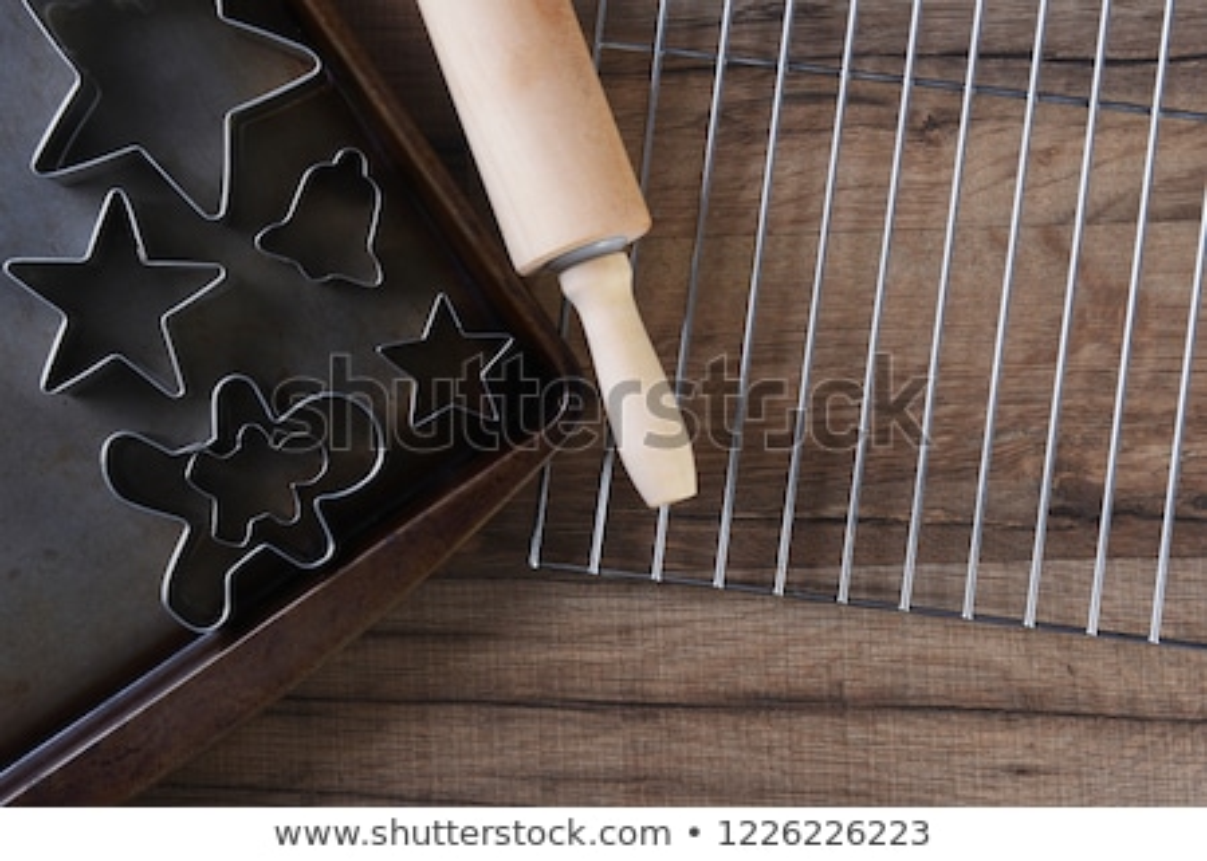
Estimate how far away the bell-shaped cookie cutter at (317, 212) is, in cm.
63.1
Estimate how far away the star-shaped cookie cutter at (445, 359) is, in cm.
63.9
